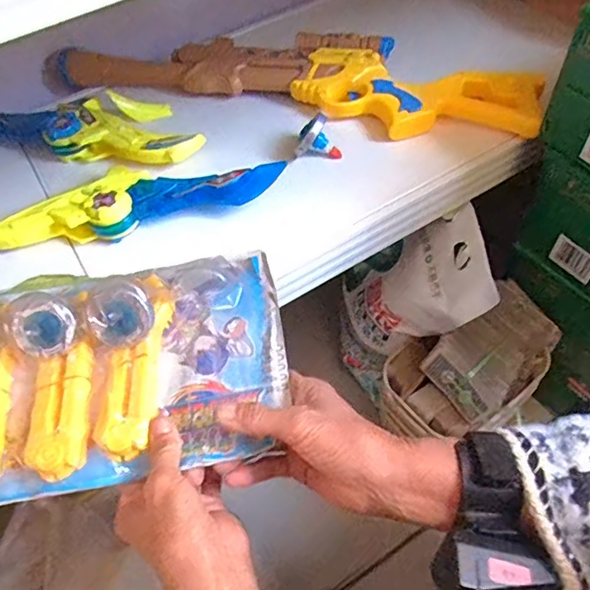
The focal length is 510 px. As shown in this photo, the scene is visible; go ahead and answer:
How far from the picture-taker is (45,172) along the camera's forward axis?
560mm

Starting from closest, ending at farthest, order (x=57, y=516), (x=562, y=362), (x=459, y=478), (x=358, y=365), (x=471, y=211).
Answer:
1. (x=459, y=478)
2. (x=57, y=516)
3. (x=471, y=211)
4. (x=562, y=362)
5. (x=358, y=365)

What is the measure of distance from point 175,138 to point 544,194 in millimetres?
379

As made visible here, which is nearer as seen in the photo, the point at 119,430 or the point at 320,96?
the point at 119,430

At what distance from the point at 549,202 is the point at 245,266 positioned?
1.037 feet

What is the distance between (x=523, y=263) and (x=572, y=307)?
0.071 m

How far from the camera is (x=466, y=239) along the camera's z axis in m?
0.543

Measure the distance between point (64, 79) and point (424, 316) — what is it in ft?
1.696

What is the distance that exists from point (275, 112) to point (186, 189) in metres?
0.160

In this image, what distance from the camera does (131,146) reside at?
0.528 metres

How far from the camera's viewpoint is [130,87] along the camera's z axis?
63.2 centimetres

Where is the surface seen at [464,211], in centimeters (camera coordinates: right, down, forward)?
(18.4, -9.0, 55.6)

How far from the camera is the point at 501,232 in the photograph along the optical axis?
59.7cm

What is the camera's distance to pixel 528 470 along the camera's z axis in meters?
0.294

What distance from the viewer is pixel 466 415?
22.52 inches

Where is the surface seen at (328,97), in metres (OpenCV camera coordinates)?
(0.036, -0.214, 0.555)

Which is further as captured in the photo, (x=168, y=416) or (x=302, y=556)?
(x=302, y=556)

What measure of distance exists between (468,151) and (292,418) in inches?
14.09

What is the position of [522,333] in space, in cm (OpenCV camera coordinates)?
(25.3, 4.3, 57.2)

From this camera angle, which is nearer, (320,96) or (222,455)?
(222,455)

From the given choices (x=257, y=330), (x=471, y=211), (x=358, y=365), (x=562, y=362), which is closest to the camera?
(x=257, y=330)

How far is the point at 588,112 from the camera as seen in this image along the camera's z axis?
445 millimetres

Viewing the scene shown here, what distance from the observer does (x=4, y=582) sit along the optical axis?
1.293 feet
